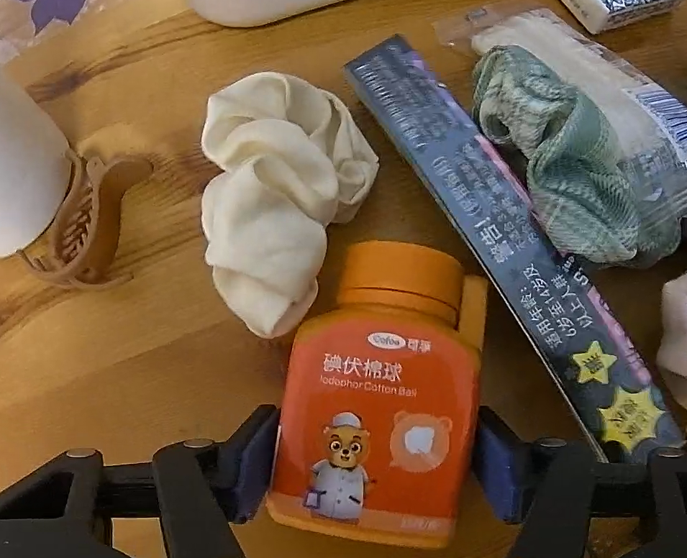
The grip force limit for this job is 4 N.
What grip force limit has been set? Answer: The grip force limit is 4 N.
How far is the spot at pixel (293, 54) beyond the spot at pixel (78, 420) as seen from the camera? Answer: By about 4.4 centimetres.
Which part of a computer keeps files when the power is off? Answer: The storage drive
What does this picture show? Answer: A gripper is closing around an orange bottle on a wooden table, with scrunchies, a hair clip and some packages nearby.
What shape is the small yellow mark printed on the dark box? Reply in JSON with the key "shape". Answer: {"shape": "star"}
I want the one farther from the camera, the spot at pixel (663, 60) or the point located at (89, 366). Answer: The more distant is the spot at pixel (663, 60).
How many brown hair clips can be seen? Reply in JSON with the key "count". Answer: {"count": 1}
